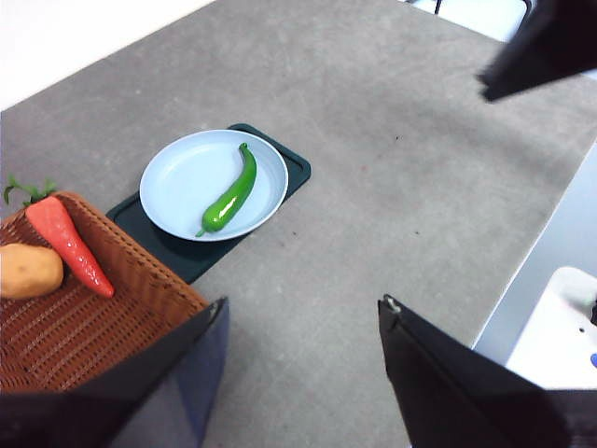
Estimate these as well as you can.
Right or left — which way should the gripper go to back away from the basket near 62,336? Right
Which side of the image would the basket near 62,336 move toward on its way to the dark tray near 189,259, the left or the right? Right
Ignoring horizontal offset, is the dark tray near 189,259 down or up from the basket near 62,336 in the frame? Up
